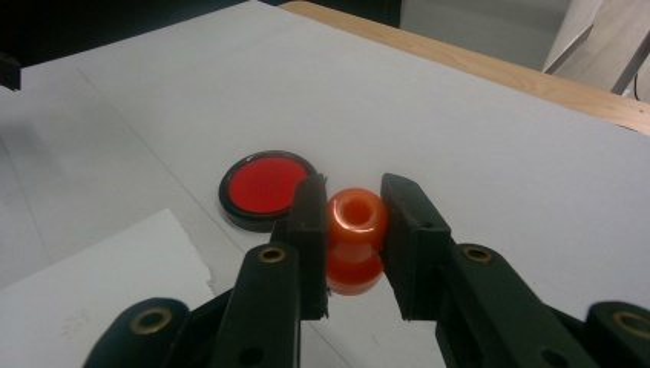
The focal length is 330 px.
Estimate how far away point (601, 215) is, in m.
0.218
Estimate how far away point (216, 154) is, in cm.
27.8
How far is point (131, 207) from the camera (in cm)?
23.9
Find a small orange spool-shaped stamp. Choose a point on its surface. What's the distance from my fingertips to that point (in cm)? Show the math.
Where the fingertips would meet: at (350, 203), depth ≈ 11.2 cm
Small orange spool-shaped stamp: at (353, 238), depth ≈ 8.8 cm
Forward = object depth - fingertip depth = 8.8 - 11.2 = -2.4 cm
Right of the fingertips ≈ -0.1 cm
Down from the fingertips ≈ 0.8 cm
Distance = sqrt(forward^2 + right^2 + down^2) = sqrt((-2.4)^2 + (-0.1)^2 + 0.8^2) = 2.5 cm
